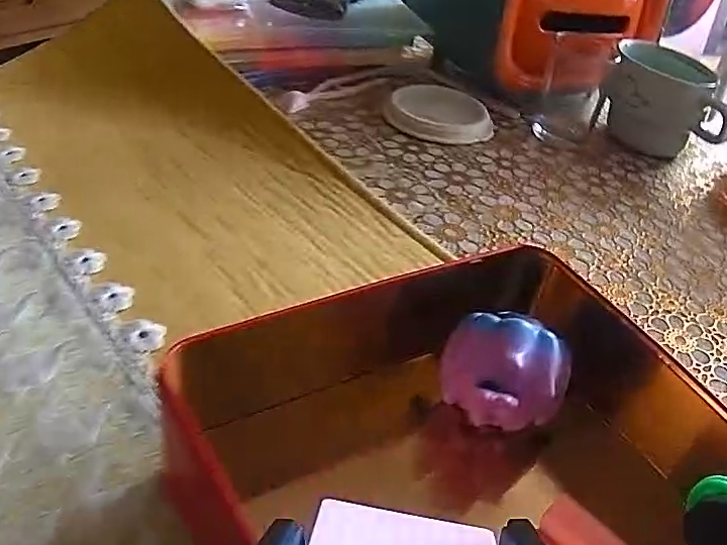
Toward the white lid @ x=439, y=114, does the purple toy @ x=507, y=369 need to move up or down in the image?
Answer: up
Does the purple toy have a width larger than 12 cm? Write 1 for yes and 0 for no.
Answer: 0
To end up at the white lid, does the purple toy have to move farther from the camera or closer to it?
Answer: farther
